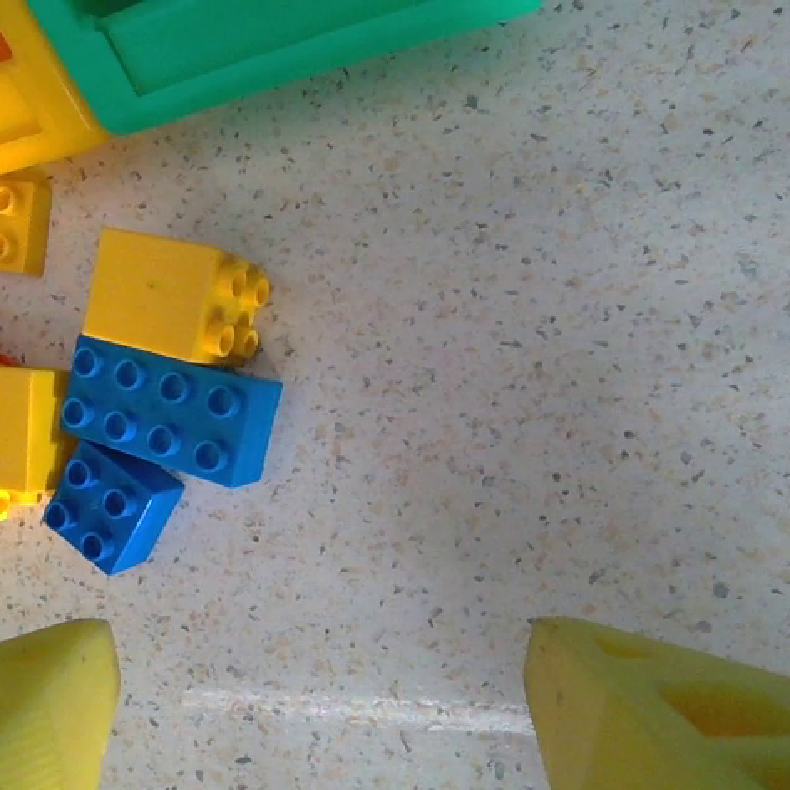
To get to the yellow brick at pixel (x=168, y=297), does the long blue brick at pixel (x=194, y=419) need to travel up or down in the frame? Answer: Up.
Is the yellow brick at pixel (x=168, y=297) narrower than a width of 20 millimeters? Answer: No.
